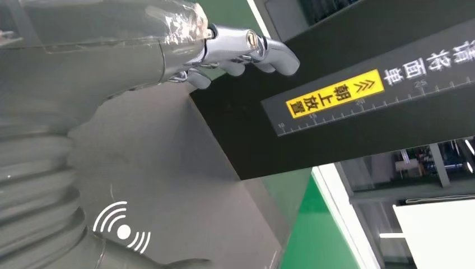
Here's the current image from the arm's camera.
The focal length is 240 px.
How wide do my fingers need to spread to hold the yellow label, in cm? Return JSON.
Answer:
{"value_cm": 2.1}
Actual length of the yellow label, please. (Unit: cm) Return JSON.
Answer:
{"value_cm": 9.3}
